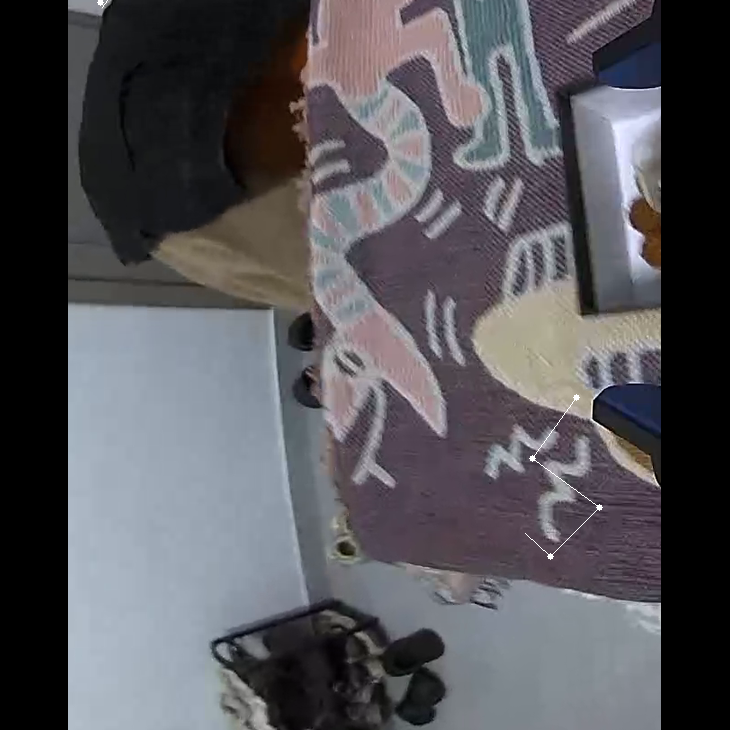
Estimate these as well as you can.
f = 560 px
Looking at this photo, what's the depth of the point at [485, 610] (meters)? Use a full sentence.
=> From where the picture was taken, the point at [485, 610] is about 1.34 meters away.
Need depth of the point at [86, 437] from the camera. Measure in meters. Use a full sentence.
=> Measured from the camera, the point at [86, 437] is 1.40 meters away.
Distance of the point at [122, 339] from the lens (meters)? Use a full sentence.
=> From the look of it, the point at [122, 339] is 1.48 meters from the camera.
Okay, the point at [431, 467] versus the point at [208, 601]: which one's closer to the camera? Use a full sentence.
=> Comparing the point at [431, 467] and the point at [208, 601], the smaller distance from the camera belongs to the point at [431, 467].
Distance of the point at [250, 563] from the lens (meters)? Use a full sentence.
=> The point at [250, 563] sits 1.68 meters from the camera.
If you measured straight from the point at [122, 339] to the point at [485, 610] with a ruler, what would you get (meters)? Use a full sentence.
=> Measured in 3D, the distance from the point at [122, 339] to the point at [485, 610] is 1.21 meters.
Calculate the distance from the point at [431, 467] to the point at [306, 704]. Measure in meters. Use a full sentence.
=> Measured in 3D, the distance from the point at [431, 467] to the point at [306, 704] is 1.54 meters.
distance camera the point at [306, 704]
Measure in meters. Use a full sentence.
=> The depth of the point at [306, 704] is 1.51 meters.
